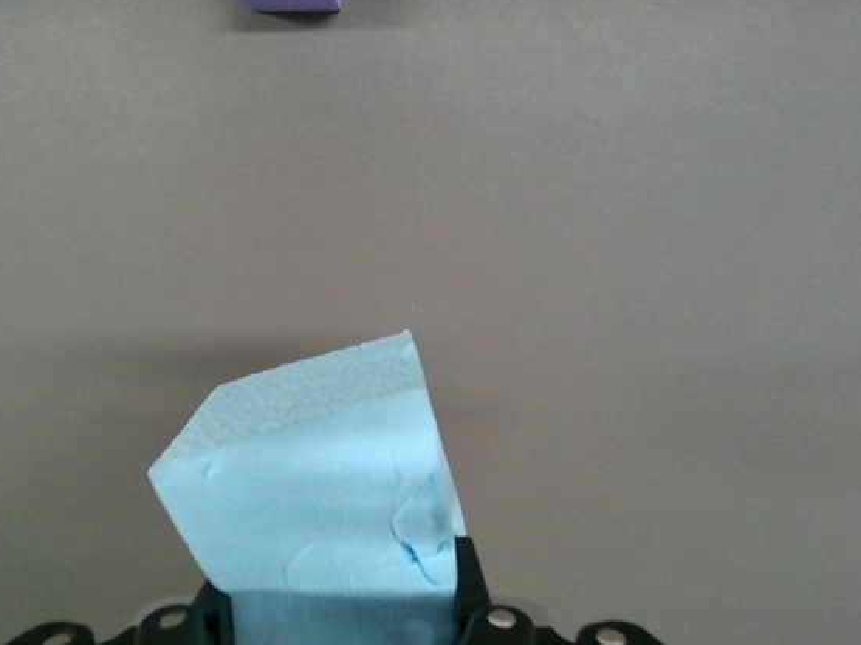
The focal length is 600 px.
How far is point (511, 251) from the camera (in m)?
0.43
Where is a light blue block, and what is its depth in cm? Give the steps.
Pixel: (304, 486)
Edges: (197, 560), (453, 489)
Size in the image = √((453 - 197)² + (560 - 489)²) = 266 px
True size ≈ 5.3 cm
Depth = focal length · true size / size in the image = 600 · 5.3 / 266 = 12.0 cm
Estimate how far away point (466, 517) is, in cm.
50.1
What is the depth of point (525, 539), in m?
0.50
